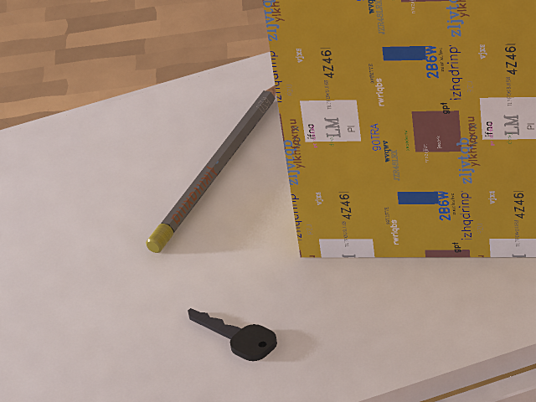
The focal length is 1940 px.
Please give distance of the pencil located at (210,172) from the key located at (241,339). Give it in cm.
I get 12.8 centimetres.
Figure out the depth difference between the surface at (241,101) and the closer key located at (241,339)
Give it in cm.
Depth difference is 16.0 centimetres.
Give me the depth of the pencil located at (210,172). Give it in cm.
Maybe 100.9 centimetres.
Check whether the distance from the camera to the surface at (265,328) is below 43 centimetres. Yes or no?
no
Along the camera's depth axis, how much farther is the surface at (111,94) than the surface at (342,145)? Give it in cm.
By about 97.1 centimetres.
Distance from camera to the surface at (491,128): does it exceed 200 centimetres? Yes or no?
no
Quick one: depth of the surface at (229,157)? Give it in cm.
Around 102.2 centimetres.
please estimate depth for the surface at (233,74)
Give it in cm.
109.1 centimetres, roughly.
